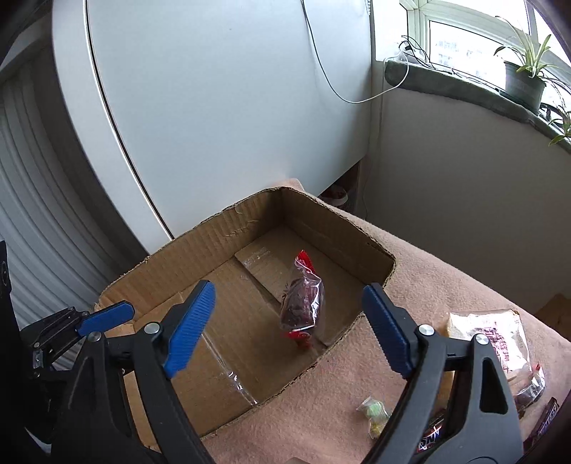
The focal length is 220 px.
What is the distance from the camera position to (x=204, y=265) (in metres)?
0.238

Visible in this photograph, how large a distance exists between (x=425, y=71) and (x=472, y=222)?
460 mm

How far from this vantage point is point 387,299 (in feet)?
0.297

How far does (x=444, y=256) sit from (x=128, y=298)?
87.5cm

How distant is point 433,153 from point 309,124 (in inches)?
15.19

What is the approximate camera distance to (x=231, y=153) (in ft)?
0.970

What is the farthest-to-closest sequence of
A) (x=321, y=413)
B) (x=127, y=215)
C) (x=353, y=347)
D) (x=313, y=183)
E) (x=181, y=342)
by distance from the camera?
(x=313, y=183)
(x=127, y=215)
(x=353, y=347)
(x=321, y=413)
(x=181, y=342)

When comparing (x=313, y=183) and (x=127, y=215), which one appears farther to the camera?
(x=313, y=183)

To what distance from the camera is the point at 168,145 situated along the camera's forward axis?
21.8cm

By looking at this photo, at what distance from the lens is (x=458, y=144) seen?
1.395ft

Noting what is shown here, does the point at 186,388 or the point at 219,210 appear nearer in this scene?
the point at 186,388

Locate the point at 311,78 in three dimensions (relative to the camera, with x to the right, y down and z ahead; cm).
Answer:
(4.5, -27.1, 33.9)

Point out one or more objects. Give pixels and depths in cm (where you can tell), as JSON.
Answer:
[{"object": "green candy", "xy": [373, 410]}, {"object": "clear pink-printed bag", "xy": [491, 342]}, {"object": "open cardboard box", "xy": [339, 228], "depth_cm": 21.3}, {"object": "white cabinet wall", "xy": [214, 107], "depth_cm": 24.0}]

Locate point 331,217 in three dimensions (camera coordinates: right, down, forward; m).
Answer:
(0.044, -0.008, 0.216)

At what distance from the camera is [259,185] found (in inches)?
14.63

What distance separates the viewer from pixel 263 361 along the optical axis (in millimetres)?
170

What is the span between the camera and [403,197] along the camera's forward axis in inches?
26.08

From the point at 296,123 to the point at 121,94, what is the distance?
0.971 feet
